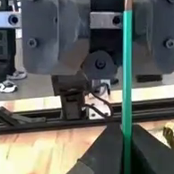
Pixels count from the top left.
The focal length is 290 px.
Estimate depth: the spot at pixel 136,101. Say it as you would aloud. Seven hundred sixteen millimetres.
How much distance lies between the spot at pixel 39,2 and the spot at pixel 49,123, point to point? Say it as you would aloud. Five hundred thirty-one millimetres.
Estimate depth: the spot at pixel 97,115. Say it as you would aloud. Six hundred sixty-four millimetres.
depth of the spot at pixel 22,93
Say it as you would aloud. Two thousand six hundred ninety-eight millimetres.
